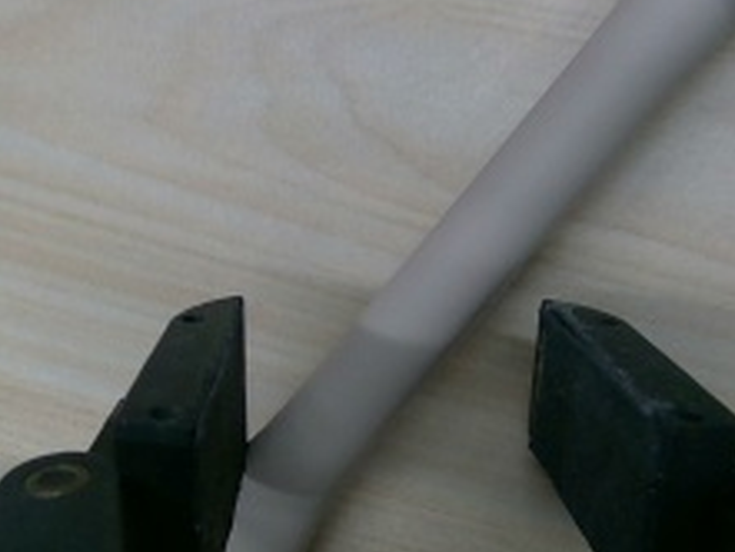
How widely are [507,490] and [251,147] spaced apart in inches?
2.81

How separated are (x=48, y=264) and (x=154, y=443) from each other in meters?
0.08

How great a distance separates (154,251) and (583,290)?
0.238 feet

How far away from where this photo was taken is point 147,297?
125 mm

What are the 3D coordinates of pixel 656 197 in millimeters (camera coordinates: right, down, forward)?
(45, -12, 116)

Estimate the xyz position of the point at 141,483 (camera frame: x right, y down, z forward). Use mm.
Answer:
(-21, 19, 65)

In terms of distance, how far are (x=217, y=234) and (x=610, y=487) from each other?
0.08 m

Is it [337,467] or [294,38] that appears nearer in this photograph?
[337,467]

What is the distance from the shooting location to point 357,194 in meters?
0.12

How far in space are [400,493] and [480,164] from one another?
0.06 m

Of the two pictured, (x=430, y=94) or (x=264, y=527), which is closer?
(x=264, y=527)

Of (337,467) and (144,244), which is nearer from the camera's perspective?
(337,467)

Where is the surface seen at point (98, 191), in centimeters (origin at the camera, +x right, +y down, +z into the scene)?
(-4.9, -1.5, 13.0)

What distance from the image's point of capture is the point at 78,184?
0.13m

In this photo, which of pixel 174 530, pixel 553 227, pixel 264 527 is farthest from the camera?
pixel 553 227

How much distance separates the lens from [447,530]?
0.11 metres

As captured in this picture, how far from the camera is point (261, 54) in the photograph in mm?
129

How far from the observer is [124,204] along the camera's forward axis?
129mm

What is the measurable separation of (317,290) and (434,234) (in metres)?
0.03

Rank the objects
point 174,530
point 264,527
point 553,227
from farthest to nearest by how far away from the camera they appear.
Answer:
point 553,227 → point 264,527 → point 174,530

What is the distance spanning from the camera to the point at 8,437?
12.5 cm

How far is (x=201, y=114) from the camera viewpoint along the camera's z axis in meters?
0.13

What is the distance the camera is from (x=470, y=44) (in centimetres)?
12.4
